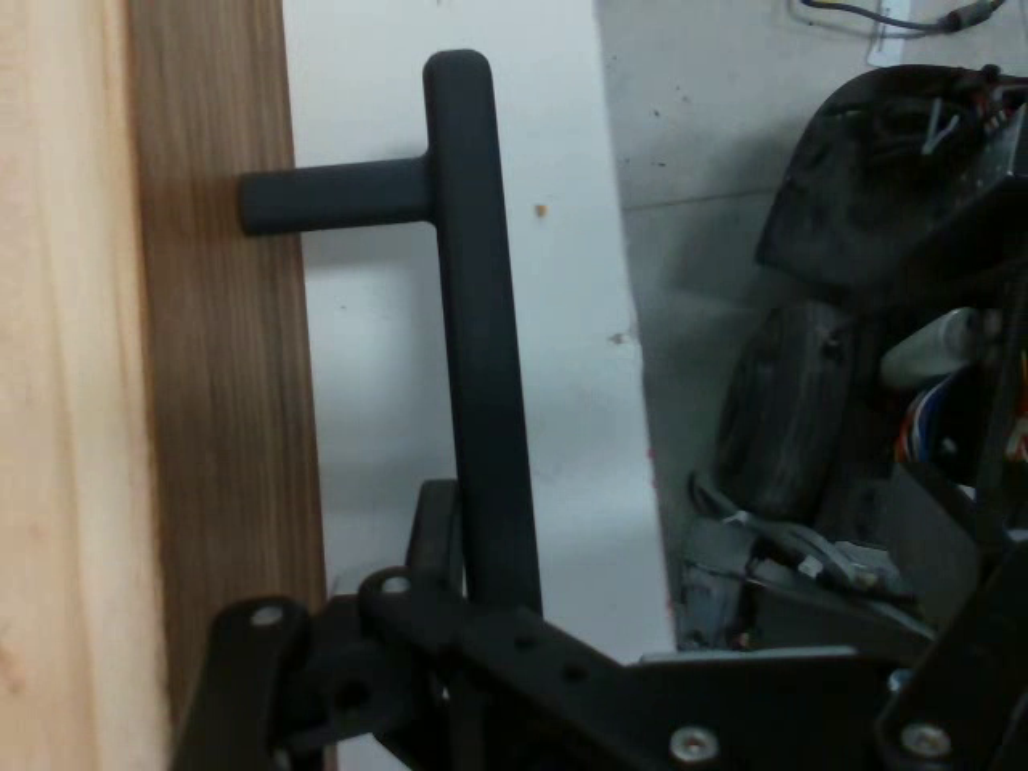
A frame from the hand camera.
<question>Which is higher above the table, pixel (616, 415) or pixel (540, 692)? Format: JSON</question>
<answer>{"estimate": "pixel (540, 692)"}</answer>
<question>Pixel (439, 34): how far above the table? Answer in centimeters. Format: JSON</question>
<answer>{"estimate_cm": 0.0}</answer>
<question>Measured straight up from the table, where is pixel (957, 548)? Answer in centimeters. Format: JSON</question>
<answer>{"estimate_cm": 9.7}</answer>
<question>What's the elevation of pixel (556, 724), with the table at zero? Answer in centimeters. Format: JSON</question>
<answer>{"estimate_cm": 15.5}</answer>
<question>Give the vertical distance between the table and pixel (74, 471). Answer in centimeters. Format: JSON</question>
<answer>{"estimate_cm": 14.1}</answer>
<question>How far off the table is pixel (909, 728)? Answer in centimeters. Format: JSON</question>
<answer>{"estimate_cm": 16.0}</answer>
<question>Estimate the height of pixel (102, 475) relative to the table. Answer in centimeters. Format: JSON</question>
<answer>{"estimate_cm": 14.0}</answer>
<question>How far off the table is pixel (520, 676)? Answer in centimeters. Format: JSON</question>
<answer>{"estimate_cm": 14.9}</answer>
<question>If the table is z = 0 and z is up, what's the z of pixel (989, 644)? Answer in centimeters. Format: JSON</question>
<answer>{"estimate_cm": 14.5}</answer>
